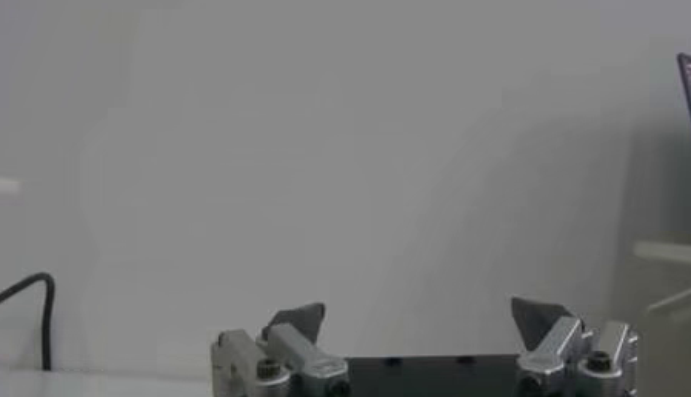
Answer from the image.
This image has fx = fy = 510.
**Find the distance between the spot at pixel [351, 194] and the camera.
A: 580 mm
B: 299 mm**
A

**Between the spot at pixel [30, 342] and the spot at pixel [527, 145], what's the distance?
A: 582 mm
B: 920 mm**
A

**How far away from the viewer does the spot at pixel [336, 71] sit?
A: 1162 mm
B: 575 mm**
B

**Tell me the distance from the viewpoint to the spot at pixel [203, 253].
A: 348 mm
B: 134 mm
C: 560 mm
D: 216 mm**
C

**How far does the camera sit from the spot at pixel [242, 50]?
A: 266 mm
B: 1184 mm
C: 561 mm
D: 126 mm**
C

**What is the depth value of the spot at pixel [133, 117]?
A: 550 mm
B: 1036 mm
C: 1950 mm
D: 292 mm**
A

